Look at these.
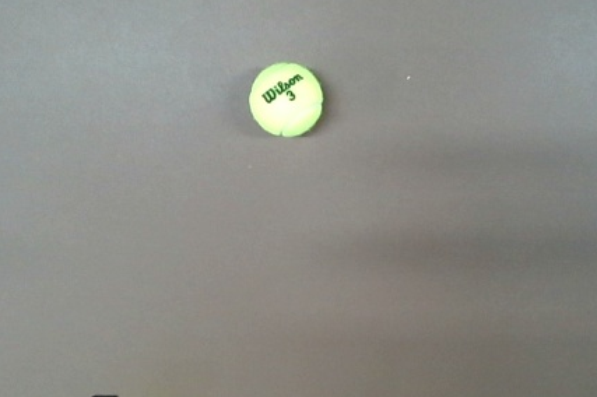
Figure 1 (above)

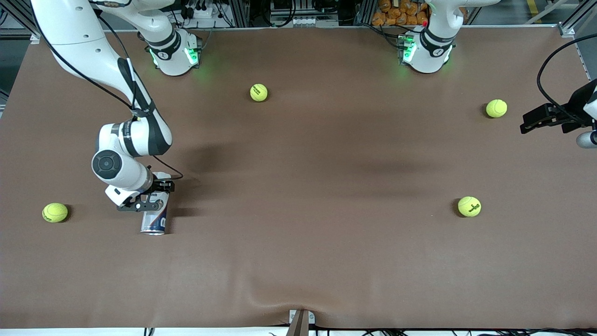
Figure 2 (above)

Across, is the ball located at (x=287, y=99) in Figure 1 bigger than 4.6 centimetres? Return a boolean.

true

